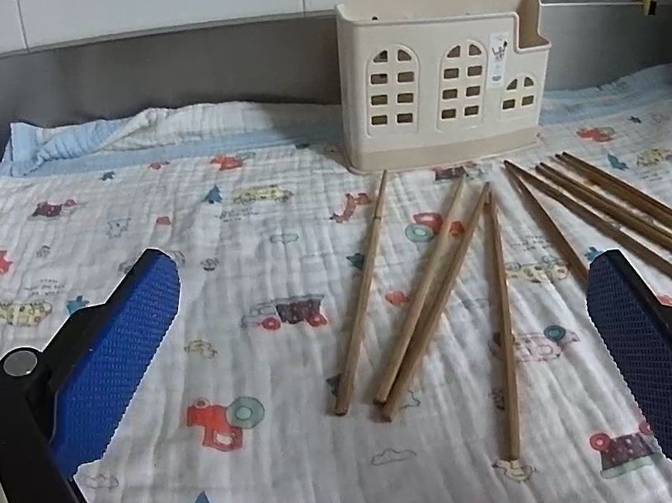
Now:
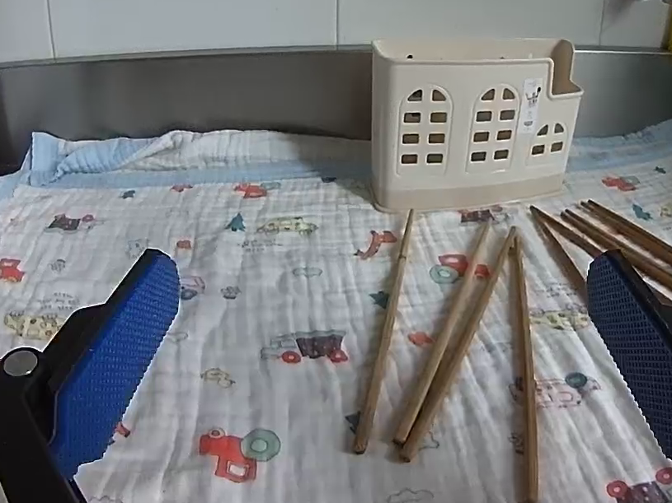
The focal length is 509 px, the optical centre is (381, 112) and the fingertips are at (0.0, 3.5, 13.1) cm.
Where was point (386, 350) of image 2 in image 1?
[364, 312]
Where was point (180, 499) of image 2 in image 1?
[171, 472]
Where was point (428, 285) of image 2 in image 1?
[403, 244]
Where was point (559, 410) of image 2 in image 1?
[539, 364]
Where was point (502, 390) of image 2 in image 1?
[481, 346]
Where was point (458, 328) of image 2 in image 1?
[435, 286]
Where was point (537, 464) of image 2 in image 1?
[518, 420]
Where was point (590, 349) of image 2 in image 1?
[568, 301]
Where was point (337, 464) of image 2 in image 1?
[320, 428]
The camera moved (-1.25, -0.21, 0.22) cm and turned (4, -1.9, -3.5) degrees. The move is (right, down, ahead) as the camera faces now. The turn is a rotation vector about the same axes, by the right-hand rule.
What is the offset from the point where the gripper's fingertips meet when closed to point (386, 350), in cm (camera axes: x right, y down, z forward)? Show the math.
Match in image 1: (364, 312)
Lens distortion: too large to triangulate
Depth ≈ 29.2 cm
Right of the camera ≈ 0.3 cm
Down from the camera ≈ 14.9 cm
From the fingertips = (right, down, depth) − fingertips = (0.3, 14.9, 29.2) − (0.0, 3.5, 13.1) = (0.3, 11.4, 16.1) cm
Between the fingers? no
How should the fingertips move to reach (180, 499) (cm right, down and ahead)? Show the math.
Match in image 1: (171, 472)
Lens distortion: too large to triangulate
Depth ≈ 18.0 cm
Right of the camera ≈ -9.8 cm
Down from the camera ≈ 19.0 cm
From the fingertips = (right, down, depth) − fingertips = (-9.8, 19.0, 18.0) − (0.0, 3.5, 13.1) = (-9.8, 15.5, 4.9) cm
Between the fingers? no
